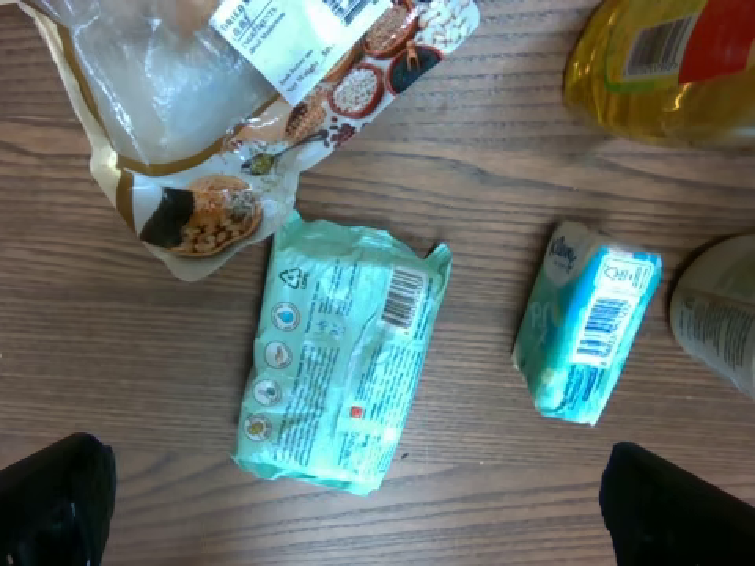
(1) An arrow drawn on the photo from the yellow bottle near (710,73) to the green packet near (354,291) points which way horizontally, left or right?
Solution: left
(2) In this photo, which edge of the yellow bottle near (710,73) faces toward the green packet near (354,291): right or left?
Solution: left
